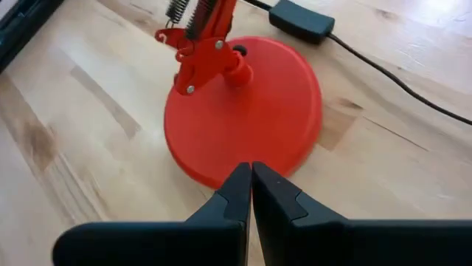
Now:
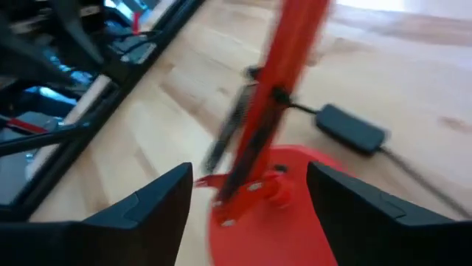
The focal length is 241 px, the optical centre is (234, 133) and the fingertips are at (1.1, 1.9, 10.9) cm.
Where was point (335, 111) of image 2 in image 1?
[288, 3]
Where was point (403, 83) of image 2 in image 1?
out of view
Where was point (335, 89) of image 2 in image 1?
out of view
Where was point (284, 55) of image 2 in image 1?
out of view
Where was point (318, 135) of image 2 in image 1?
[273, 32]
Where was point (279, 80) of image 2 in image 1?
out of view
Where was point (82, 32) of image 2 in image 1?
out of view
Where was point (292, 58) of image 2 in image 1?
out of view
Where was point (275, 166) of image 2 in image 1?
[234, 48]
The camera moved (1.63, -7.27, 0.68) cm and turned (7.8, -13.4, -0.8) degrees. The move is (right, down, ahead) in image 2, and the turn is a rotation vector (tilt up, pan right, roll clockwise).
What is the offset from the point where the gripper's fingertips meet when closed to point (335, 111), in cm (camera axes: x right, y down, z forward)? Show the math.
In image 1: (288, 3)
Lens distortion: small
With the camera's turn undone = (288, 3) rotated by (-7.8, 13.4, 0.8) degrees = (348, 35)
Disparity in y = 35 - 111 = -76 px
Pixels from centre = 35 - 133 = -98 px
Depth = (focal length * move down - pixels from centre * move ahead) / disparity = (241 * (-7.27) - (-98) * 0.68) / (-76) = (-1752.07 - (-66.64)) / (-76) = -1685.43 / (-76) = 22.2 cm
Right of the camera = (x - centre x) * depth / focal length = (335 - 234) * 22.2 / 241 = 9.3 cm
Down from the camera = (y - centre y) * depth / focal length = (111 - 133) * 22.2 / 241 = -2.0 cm
From the fingertips = (right, down, depth) - fingertips = (9.3, -2.0, 22.2) - (1.1, 1.9, 10.9) = (8.2, -3.9, 11.3) cm
Between the fingers? no
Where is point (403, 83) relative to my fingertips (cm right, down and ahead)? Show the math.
In image 1: out of view, so can't triangulate
Estimated depth ≈ 22.0 cm
Right of the camera = (x - centre x) * depth / focal length = (403 - 234) * 22.0 / 241 = 15.4 cm
Down from the camera = (y - centre y) * depth / focal length = (83 - 133) * 22.0 / 241 = -4.6 cm
From the fingertips = (right, down, depth) - fingertips = (15.4, -4.6, 22.0) - (1.1, 1.9, 10.9) = (14.3, -6.5, 11.1) cm
Between the fingers? no
